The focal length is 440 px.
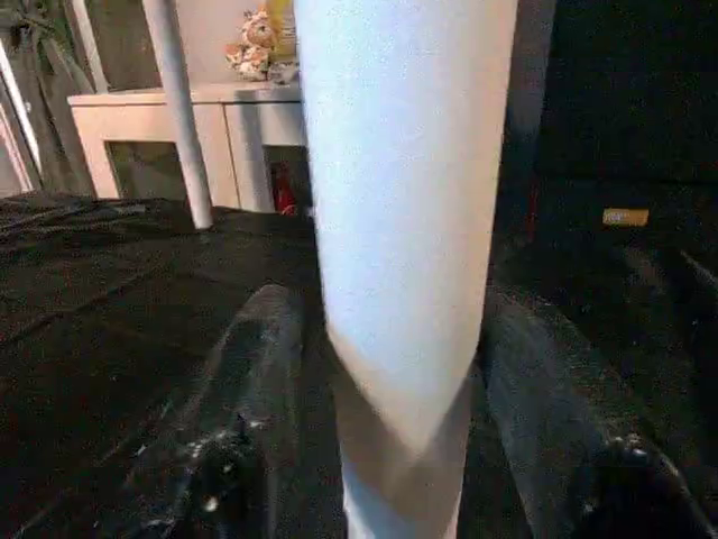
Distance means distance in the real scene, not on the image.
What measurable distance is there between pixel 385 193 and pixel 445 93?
0.019 meters

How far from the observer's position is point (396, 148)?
75 millimetres

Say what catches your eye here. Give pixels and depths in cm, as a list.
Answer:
- leg [404, 225]: 8.0 cm

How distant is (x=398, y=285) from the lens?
85 millimetres

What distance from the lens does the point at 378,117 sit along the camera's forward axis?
0.240 feet

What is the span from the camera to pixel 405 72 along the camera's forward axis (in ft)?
0.228

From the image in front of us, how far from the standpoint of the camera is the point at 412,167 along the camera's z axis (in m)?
0.076

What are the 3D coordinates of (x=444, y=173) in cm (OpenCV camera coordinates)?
(1.5, -1.7, 7.7)

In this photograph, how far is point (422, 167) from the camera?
0.076 m

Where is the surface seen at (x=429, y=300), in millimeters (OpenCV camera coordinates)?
(13, 6, 86)

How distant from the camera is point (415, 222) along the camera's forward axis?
0.262ft

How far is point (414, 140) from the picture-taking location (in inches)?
2.91

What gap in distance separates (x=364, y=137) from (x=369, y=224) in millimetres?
15
